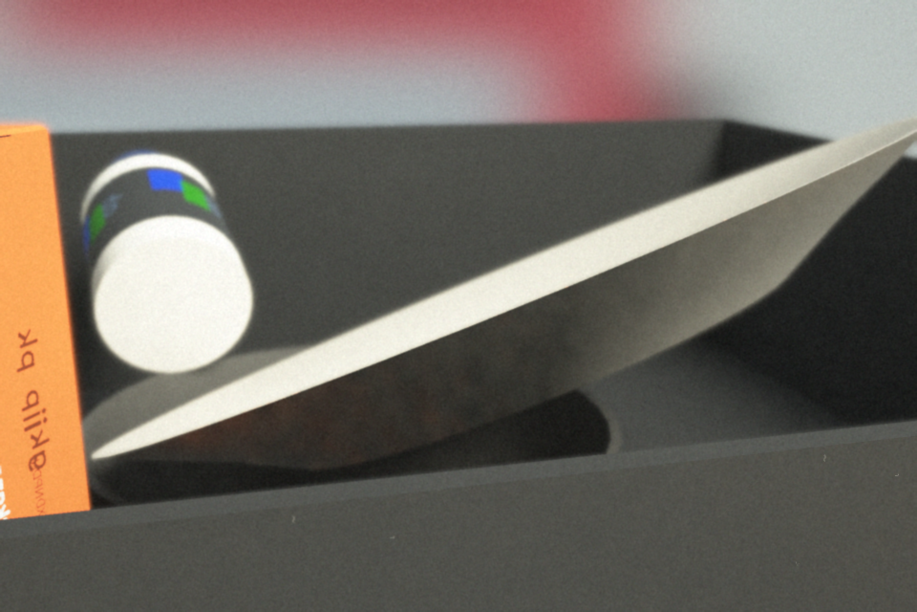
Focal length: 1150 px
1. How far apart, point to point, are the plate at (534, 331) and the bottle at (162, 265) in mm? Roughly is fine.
About 186 mm.
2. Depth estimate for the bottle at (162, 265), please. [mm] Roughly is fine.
About 363 mm.
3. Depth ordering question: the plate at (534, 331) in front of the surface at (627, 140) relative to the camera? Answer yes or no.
Yes.
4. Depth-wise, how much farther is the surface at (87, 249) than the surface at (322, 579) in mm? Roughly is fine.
About 253 mm.
